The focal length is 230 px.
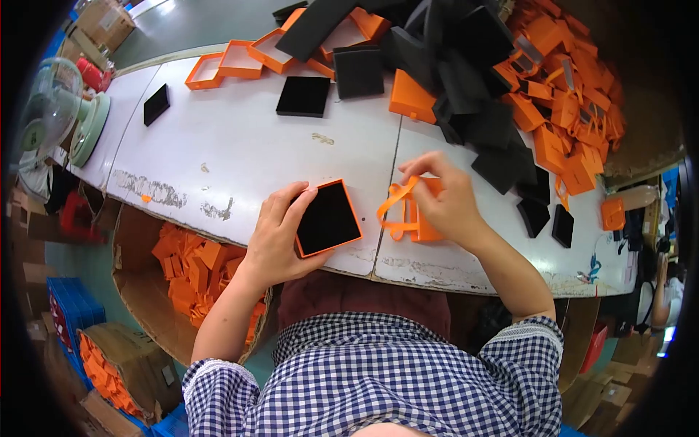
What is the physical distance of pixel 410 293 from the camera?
411 millimetres

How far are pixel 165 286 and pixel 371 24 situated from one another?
125.2 cm

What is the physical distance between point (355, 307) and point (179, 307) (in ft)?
2.577

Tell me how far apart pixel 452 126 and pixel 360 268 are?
27.1 centimetres

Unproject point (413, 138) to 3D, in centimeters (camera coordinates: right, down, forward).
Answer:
(10.8, -13.0, 36.6)

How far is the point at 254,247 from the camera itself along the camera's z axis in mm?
282

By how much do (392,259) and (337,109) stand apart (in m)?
0.266

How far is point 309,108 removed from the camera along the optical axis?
384mm

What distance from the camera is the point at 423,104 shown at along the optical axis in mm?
343

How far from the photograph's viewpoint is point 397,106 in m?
0.350

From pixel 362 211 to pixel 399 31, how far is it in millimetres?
294

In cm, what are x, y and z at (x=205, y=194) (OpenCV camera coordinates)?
(-25.0, -3.1, 32.7)

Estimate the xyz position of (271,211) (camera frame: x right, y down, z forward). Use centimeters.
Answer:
(-10.4, -0.1, 28.2)

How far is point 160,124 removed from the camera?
0.336 m

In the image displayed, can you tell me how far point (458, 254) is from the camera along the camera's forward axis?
34.2 cm

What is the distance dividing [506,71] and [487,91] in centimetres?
16.7

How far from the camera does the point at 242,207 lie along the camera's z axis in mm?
330

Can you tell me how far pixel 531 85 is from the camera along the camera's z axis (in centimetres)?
31.0
